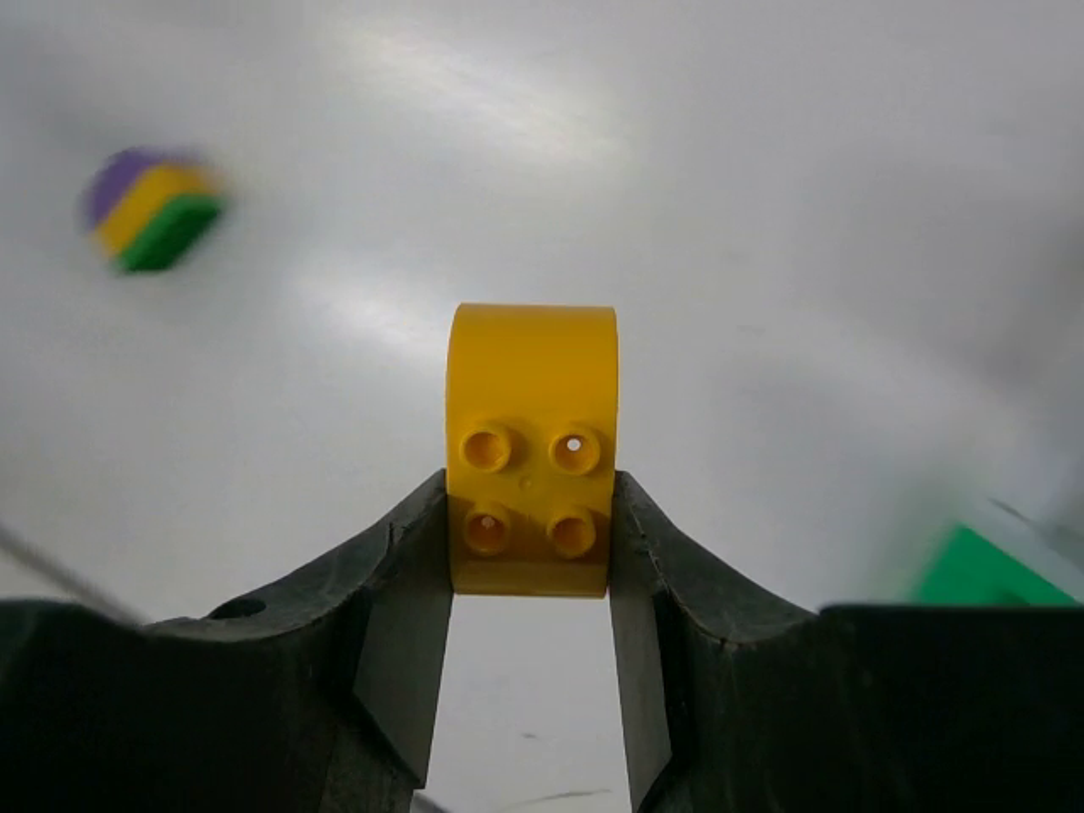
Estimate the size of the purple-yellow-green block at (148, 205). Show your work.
Physical span ≈ 7.4 cm
Opposite edges: (107, 254), (192, 155)
Apparent span = √((192 − 107)² + (254 − 155)²) = 130 px
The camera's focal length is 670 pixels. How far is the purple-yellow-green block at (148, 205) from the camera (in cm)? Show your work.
Distance = focal length × physical span ÷ apparent span = 670 × 7.4 ÷ 130 = 38.1 cm
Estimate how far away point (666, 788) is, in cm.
7.5
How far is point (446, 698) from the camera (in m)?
0.421
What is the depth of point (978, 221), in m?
0.288
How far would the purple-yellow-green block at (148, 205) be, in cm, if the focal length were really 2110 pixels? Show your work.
Distance = focal length × physical span ÷ apparent span = 2110 × 7.4 ÷ 130 = 120.1 cm
